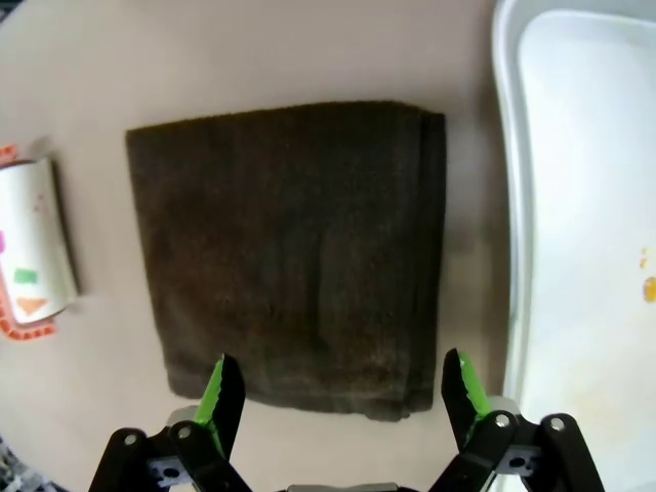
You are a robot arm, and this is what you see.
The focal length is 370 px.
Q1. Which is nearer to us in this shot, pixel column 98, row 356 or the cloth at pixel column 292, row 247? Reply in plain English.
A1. It looks like the cloth at pixel column 292, row 247 is nearer.

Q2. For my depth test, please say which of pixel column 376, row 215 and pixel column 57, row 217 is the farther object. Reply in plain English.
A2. Pixel column 57, row 217, it's more distant.

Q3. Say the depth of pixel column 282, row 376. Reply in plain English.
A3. That's 19.5 centimetres.

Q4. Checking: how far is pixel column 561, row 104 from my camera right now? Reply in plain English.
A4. It's roughly 13.8 centimetres from the lens.

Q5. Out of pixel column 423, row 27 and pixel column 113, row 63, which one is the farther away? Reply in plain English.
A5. The farther one is pixel column 113, row 63.

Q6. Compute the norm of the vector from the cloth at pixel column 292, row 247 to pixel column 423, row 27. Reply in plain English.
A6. Roughly 12.2 centimetres in a straight line.

